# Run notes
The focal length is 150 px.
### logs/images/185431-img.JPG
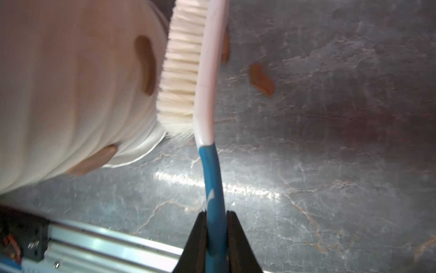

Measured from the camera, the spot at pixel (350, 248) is 185 millimeters away.
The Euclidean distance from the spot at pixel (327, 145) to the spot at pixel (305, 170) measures 37 millimeters.
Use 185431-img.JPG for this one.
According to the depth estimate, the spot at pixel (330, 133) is 181 millimeters from the camera.
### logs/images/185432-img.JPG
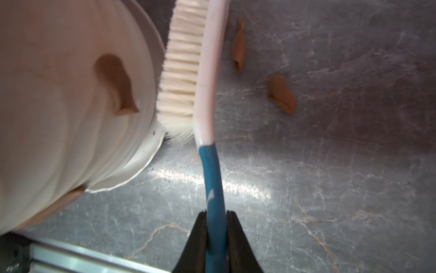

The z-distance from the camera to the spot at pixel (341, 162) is 161 millimeters.
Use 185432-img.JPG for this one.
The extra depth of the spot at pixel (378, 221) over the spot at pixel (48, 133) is 89 millimeters.
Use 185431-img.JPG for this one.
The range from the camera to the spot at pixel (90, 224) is 248 millimeters.
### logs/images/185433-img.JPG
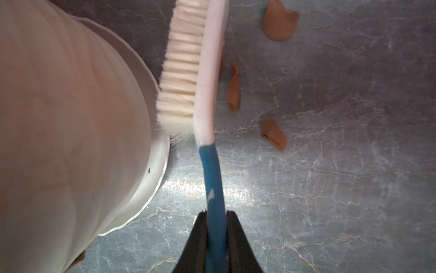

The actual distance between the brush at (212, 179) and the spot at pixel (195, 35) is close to 80 millimeters.
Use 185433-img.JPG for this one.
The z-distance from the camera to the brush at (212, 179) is 75 millimeters.
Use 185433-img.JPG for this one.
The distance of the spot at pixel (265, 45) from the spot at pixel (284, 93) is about 52 millimeters.
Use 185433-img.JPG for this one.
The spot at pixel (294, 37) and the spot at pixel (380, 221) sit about 225 millimeters from each other.
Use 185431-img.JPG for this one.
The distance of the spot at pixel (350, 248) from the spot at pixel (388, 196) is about 72 millimeters.
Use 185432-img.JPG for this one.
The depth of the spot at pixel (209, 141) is 79 millimeters.
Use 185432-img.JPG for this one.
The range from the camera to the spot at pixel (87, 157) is 98 millimeters.
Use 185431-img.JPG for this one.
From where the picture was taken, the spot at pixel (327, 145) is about 182 millimeters away.
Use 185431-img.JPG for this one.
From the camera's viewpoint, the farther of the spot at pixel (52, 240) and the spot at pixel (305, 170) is the spot at pixel (52, 240).
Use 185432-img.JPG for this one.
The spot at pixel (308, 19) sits 153 millimeters from the camera.
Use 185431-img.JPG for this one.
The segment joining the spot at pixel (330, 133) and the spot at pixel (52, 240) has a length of 457 millimeters.
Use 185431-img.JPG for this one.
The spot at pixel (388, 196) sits 175 millimeters from the camera.
